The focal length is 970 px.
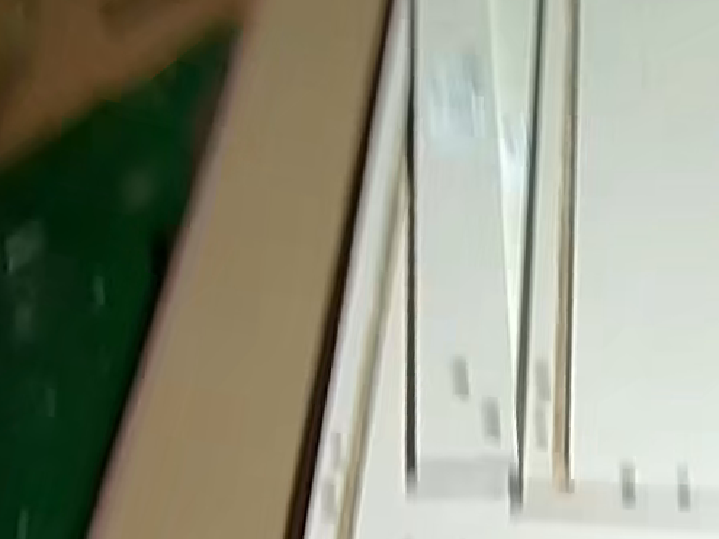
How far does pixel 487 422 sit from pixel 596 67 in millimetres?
308

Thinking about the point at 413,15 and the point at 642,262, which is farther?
the point at 413,15

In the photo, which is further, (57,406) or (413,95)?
(57,406)

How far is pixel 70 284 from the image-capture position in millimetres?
1667

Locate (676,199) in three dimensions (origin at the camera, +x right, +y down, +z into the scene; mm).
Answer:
(216, -48, 644)

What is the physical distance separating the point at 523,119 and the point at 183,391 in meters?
0.31

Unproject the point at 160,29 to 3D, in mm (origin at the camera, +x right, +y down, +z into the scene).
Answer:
(-425, -518, 2179)

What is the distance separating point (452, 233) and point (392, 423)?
0.14 m

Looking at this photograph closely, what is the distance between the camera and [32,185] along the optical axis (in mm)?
1810

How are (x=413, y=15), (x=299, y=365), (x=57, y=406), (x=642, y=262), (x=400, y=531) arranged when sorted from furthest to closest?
(x=57, y=406) → (x=413, y=15) → (x=299, y=365) → (x=642, y=262) → (x=400, y=531)

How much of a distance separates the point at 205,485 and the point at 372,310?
161 mm

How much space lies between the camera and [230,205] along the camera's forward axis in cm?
76.8

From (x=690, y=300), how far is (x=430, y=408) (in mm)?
183

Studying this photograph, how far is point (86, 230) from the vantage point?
1713 millimetres

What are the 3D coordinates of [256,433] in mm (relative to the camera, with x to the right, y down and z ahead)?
(-69, 112, 665)

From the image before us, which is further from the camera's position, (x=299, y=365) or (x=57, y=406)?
(x=57, y=406)

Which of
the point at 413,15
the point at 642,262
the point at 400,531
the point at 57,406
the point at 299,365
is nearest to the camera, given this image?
the point at 400,531

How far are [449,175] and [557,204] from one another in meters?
0.08

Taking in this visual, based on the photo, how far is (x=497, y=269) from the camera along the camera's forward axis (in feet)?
2.08

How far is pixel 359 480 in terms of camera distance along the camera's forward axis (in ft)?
1.88

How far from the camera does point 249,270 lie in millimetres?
740

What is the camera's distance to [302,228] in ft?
2.45

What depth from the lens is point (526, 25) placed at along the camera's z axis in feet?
2.50
